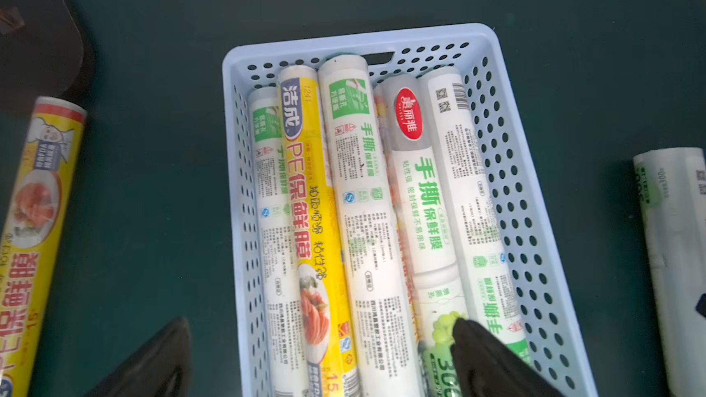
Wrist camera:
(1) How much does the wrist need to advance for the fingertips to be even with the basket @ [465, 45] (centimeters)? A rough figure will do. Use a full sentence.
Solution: The fingertips would come level with the basket @ [465, 45] after a forward move of 23 centimeters.
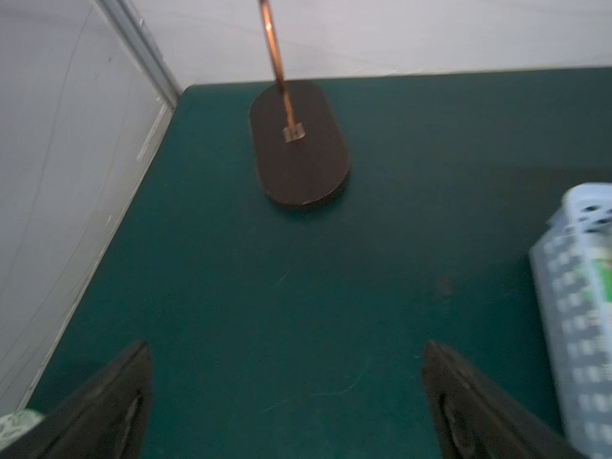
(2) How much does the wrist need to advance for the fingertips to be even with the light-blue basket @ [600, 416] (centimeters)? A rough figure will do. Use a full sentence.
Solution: The fingertips would come level with the light-blue basket @ [600, 416] after a forward move of 3 centimeters.
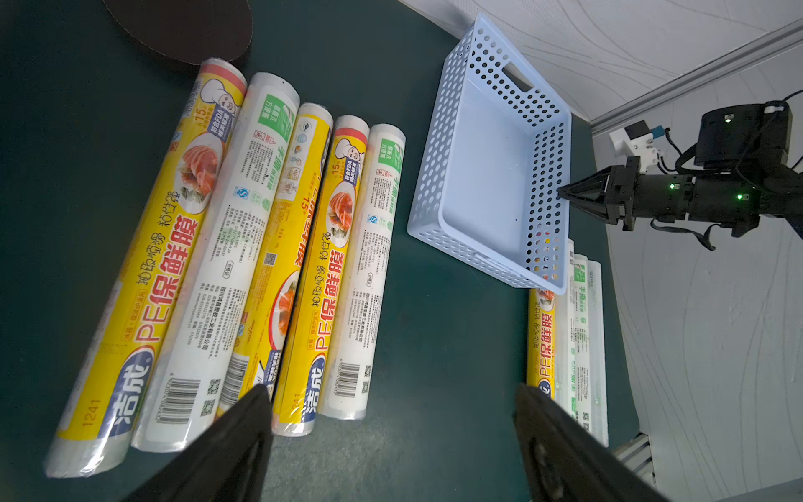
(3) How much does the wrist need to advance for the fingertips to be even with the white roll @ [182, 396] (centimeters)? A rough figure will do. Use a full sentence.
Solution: The fingertips would come level with the white roll @ [182, 396] after a forward move of 7 centimeters.
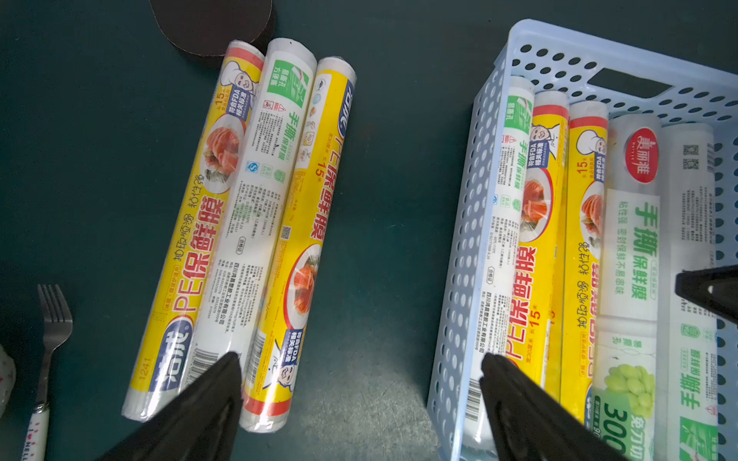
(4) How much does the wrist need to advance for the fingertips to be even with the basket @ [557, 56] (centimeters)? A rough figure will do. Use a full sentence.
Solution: The fingertips would come level with the basket @ [557, 56] after a forward move of 19 centimeters.
